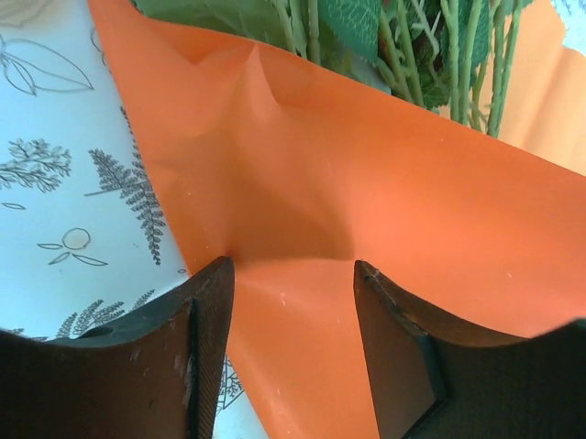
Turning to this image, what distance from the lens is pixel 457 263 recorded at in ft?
0.61

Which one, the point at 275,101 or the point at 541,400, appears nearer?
the point at 541,400

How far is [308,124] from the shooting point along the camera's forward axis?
15.3cm

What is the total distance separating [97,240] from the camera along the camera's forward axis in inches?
5.19

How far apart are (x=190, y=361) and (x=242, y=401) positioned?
0.313 ft

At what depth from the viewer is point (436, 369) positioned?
63 mm

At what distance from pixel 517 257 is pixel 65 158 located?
22.0cm

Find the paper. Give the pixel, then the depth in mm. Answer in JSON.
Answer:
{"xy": [367, 203], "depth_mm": 166}

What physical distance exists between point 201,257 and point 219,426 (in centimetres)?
8.1

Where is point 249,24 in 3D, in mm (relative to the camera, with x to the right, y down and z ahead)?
(-18, -81, 147)

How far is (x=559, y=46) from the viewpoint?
0.955 ft

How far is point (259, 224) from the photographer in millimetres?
154

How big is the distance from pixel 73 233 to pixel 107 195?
18 mm

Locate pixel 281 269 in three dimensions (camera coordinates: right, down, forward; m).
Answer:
(-0.005, 0.023, 0.161)

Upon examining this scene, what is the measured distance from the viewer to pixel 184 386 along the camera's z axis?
0.283 feet

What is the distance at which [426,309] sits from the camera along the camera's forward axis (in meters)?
0.09

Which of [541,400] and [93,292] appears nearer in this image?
[541,400]

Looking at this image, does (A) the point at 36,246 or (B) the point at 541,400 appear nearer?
(B) the point at 541,400
